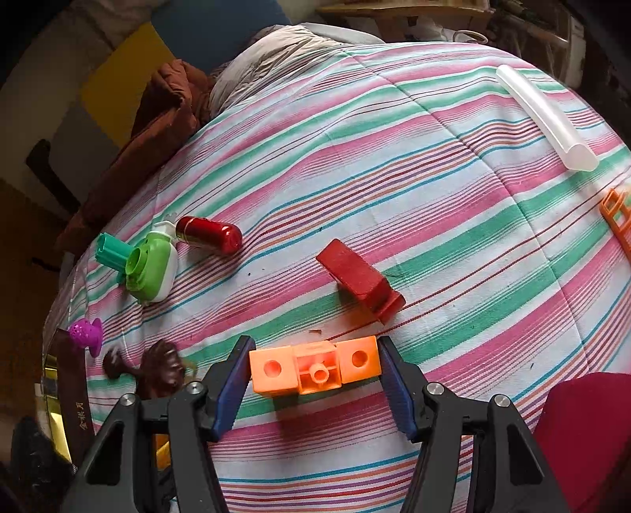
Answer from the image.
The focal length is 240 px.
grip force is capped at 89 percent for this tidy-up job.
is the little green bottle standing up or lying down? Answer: lying down
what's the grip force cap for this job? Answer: 89 percent
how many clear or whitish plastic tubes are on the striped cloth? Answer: there's one.
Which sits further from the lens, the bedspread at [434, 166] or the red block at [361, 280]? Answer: bedspread
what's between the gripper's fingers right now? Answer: an orange plastic block piece is between the fingers.
